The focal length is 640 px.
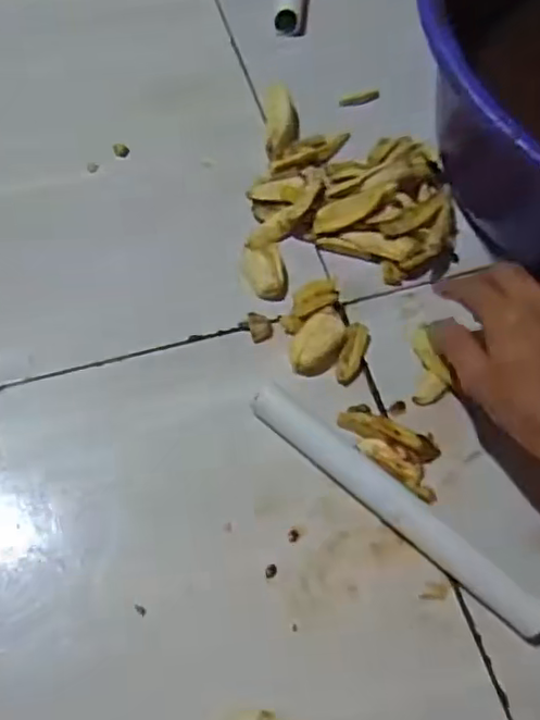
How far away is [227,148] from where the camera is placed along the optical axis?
0.80 metres

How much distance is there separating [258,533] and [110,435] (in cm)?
12.6

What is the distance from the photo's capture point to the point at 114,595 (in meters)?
0.40

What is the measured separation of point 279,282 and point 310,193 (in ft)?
0.28

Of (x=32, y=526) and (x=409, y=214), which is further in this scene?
(x=409, y=214)

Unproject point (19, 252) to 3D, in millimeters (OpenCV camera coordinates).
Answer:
(-279, -118, 697)

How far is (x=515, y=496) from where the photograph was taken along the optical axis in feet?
1.52

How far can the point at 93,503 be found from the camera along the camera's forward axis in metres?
0.43

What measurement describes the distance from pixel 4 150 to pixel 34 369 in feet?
0.78

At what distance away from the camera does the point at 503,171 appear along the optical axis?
526mm

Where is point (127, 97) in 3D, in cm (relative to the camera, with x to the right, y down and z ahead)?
(-16.7, -30.3, 75.4)

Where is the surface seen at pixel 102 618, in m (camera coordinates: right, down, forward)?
(-0.108, 0.168, 0.396)

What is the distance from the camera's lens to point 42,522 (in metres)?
0.42

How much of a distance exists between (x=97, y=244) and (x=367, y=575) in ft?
1.68

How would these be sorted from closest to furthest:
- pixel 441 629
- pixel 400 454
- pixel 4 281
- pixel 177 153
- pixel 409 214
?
1. pixel 441 629
2. pixel 400 454
3. pixel 409 214
4. pixel 4 281
5. pixel 177 153

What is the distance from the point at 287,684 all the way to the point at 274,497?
0.403 feet

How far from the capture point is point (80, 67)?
2.370ft

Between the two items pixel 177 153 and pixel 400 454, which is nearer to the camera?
pixel 400 454

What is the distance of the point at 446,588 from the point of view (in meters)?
0.42

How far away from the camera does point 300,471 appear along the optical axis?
46.3 centimetres

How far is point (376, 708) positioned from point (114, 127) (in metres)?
0.66

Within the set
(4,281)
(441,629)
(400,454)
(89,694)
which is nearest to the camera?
(89,694)

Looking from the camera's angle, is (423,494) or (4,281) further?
(4,281)
